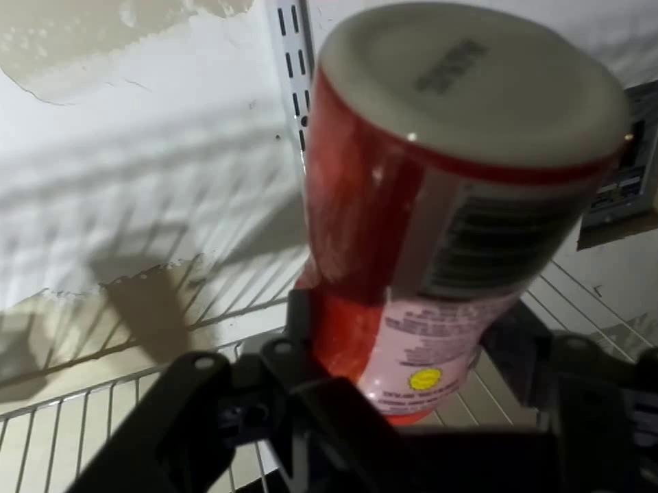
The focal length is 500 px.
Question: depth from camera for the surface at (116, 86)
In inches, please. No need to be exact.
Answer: 15 in

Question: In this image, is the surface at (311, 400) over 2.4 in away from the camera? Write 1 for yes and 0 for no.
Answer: 1

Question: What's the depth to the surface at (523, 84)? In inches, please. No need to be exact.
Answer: 4 in

